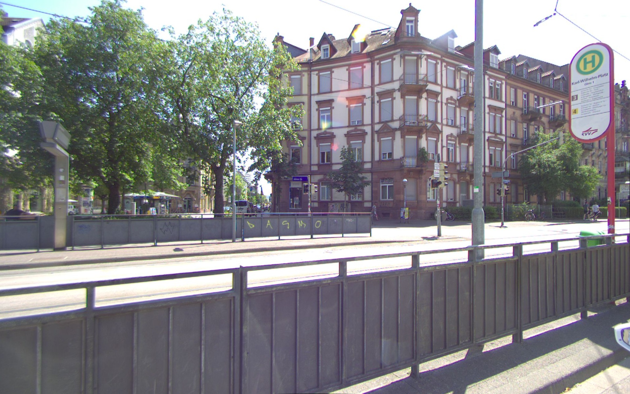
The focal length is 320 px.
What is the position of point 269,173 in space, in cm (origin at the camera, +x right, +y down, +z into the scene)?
(-532, -272, 3577)

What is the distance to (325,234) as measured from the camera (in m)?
13.4

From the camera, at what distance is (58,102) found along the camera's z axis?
53.8ft

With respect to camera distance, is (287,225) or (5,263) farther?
(287,225)

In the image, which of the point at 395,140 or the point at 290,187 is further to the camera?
the point at 290,187

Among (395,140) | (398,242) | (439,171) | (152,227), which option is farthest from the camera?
(395,140)

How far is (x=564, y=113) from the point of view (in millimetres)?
5002

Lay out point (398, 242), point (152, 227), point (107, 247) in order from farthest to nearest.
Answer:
point (398, 242)
point (152, 227)
point (107, 247)

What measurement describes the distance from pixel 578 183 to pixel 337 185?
24615 millimetres

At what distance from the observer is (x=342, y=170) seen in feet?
91.3

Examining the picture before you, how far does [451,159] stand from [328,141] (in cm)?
1254

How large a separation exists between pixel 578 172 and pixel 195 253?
37479 mm

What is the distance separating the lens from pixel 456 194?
109 ft

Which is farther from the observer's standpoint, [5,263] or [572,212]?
[572,212]

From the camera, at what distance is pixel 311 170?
34104mm

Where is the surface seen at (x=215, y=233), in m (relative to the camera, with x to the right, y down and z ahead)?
(-3.55, 1.16, 11.29)

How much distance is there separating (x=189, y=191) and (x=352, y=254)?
6181cm

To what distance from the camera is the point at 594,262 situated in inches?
165

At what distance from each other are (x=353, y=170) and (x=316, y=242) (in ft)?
60.6

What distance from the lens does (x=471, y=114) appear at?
3.15 metres

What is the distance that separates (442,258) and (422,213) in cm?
2250

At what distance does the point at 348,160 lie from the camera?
91.6 ft

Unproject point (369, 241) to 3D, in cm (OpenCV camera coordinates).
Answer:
(194, 151, 1201)
